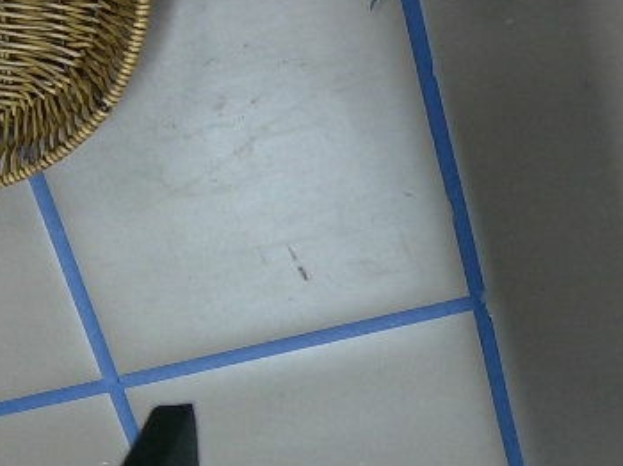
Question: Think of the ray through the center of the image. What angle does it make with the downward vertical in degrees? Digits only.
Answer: 21

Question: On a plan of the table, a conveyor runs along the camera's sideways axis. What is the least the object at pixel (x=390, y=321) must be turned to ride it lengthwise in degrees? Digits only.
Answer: 15

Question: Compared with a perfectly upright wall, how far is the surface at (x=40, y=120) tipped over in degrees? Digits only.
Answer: 50

